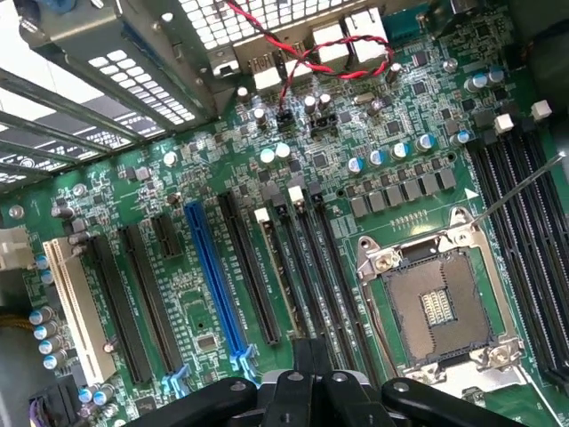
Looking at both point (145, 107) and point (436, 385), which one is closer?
point (145, 107)

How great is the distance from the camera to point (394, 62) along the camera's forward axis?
0.662 feet

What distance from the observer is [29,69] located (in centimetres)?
22.1

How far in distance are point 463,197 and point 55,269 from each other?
237mm

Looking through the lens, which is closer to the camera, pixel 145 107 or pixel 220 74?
pixel 145 107

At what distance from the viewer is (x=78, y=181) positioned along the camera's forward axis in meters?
0.211

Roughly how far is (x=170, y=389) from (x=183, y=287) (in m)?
0.056

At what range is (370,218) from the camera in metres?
0.204

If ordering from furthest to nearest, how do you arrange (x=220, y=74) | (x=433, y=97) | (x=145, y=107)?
(x=433, y=97) > (x=220, y=74) > (x=145, y=107)

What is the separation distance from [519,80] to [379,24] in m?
0.094

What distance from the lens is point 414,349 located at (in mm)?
201

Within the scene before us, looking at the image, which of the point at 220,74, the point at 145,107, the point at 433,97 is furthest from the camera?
the point at 433,97

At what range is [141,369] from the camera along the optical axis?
20.4cm

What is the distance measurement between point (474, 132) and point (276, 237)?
12.9cm

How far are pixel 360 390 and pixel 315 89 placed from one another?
0.163m

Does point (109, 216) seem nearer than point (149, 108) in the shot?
No

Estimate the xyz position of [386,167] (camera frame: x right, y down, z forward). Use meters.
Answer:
(0.059, -0.029, 0.203)

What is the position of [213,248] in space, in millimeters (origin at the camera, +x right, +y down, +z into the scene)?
(-41, 18, 204)

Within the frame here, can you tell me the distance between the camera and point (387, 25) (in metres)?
0.190

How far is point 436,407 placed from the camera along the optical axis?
0.087 metres

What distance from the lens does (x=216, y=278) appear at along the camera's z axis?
7.76 inches

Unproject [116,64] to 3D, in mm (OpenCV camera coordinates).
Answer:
(-57, -52, 119)

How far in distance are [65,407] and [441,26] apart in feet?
0.995
